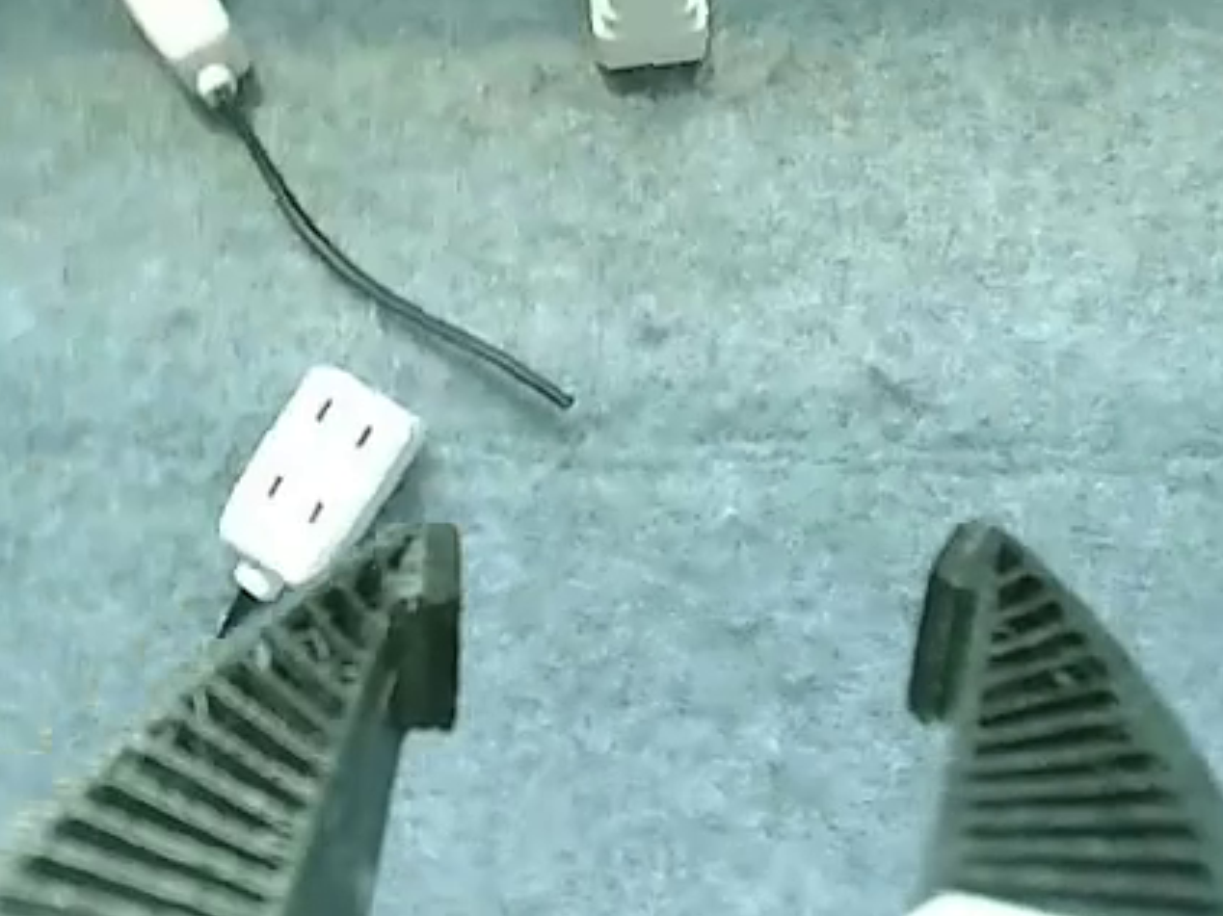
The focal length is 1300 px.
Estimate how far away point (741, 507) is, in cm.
31.8
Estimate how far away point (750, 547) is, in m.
0.316
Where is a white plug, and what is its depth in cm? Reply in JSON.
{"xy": [336, 449], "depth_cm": 30.6}
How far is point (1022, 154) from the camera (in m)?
0.333
